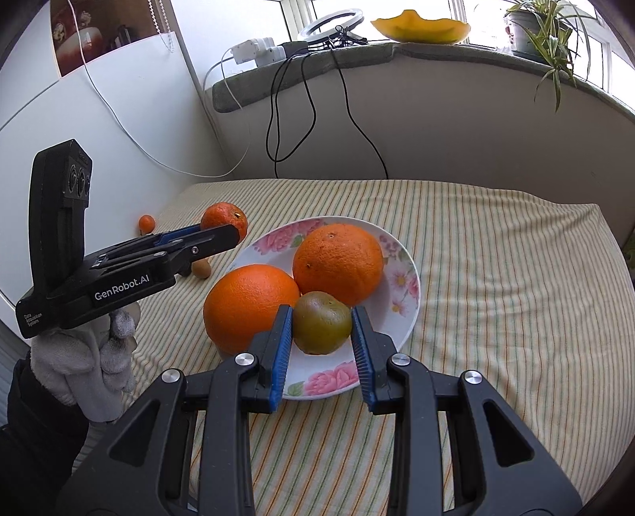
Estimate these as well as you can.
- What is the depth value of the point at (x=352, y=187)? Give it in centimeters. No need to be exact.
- 33 centimeters or so.
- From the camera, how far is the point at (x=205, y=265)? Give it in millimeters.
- 281 millimeters, roughly.
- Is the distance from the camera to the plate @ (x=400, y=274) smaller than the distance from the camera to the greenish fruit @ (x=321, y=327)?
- No.
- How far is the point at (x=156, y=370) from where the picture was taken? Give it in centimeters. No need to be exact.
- Around 20 centimeters.
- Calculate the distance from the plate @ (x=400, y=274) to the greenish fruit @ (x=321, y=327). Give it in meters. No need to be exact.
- Close to 0.11 meters.
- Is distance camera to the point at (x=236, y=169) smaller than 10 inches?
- No.
